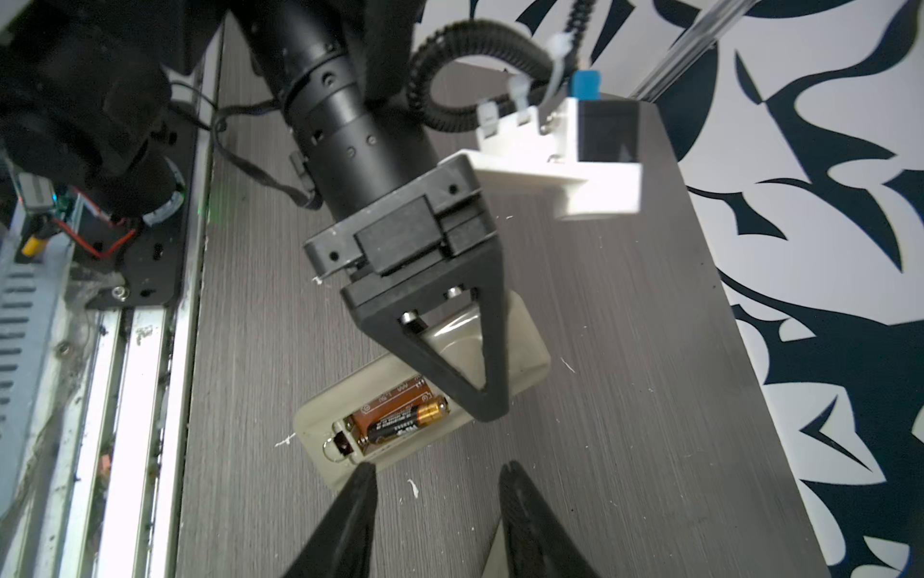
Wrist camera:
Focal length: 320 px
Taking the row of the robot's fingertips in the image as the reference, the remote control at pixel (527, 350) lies above it.
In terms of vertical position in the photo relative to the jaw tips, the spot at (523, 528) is further down.
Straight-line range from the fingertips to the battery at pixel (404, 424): 6.5 centimeters.
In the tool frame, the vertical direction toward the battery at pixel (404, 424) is down.
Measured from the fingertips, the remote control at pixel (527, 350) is 8.0 centimeters away.
